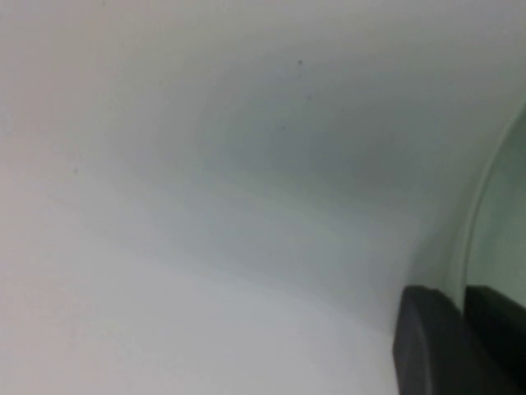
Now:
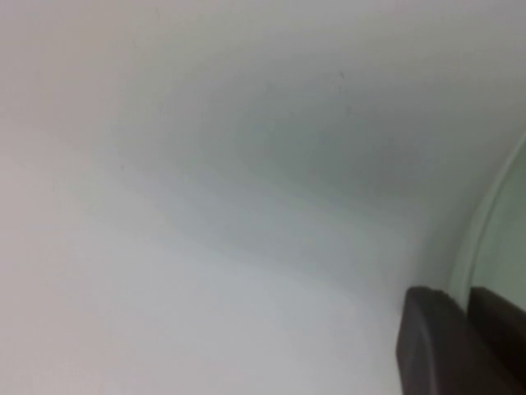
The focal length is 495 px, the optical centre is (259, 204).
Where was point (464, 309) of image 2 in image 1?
on the gripper
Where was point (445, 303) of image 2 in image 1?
on the gripper
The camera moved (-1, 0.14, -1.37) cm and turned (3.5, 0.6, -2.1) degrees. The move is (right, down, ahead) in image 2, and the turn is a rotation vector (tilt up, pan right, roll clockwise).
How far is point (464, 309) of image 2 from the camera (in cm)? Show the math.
In image 1: it moves with the camera, so can't triangulate
Estimated depth ≈ 10.6 cm
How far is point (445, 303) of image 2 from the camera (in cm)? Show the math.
In image 1: it moves with the camera, so can't triangulate
Estimated depth ≈ 10.1 cm
